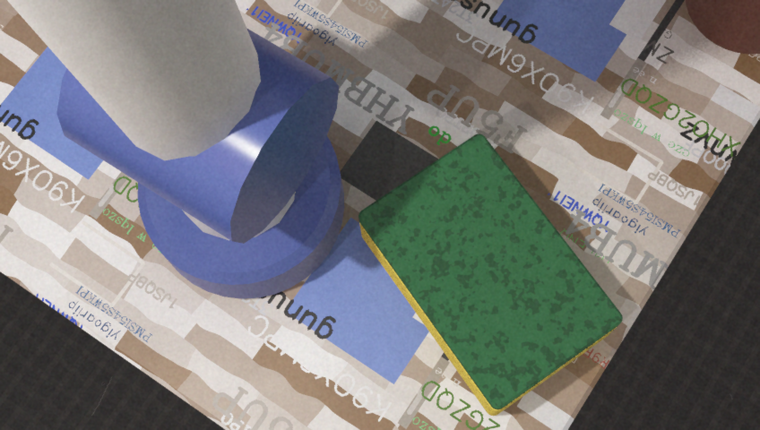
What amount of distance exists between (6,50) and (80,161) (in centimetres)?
6.6

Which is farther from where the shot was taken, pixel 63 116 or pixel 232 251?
pixel 232 251

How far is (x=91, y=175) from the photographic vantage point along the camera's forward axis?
1.565 ft

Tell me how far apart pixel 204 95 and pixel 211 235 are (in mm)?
144

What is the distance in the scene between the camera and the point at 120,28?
242mm

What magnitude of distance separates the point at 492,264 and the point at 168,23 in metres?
0.211

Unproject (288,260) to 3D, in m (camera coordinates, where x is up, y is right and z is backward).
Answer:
(-0.018, -0.037, -0.429)

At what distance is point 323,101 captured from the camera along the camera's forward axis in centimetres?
35.8

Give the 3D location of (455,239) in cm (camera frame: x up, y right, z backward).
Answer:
(-1.0, 3.0, -43.3)

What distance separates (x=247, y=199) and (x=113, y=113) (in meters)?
0.055

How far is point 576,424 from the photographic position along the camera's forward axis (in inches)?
42.10

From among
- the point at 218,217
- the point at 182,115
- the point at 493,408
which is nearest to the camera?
the point at 182,115

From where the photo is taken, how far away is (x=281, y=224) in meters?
0.432

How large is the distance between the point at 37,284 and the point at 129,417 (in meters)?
0.652

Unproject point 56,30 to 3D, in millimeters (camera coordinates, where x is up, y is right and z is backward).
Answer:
(41, -72, -241)

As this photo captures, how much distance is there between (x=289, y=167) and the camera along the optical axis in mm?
363

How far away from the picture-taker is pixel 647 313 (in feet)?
3.604

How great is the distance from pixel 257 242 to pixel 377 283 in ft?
0.194

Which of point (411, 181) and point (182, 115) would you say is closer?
point (182, 115)

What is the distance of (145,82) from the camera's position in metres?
0.272

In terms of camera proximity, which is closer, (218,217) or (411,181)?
(218,217)

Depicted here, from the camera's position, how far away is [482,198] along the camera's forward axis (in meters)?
0.437

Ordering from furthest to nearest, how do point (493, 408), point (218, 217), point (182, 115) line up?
point (493, 408) → point (218, 217) → point (182, 115)
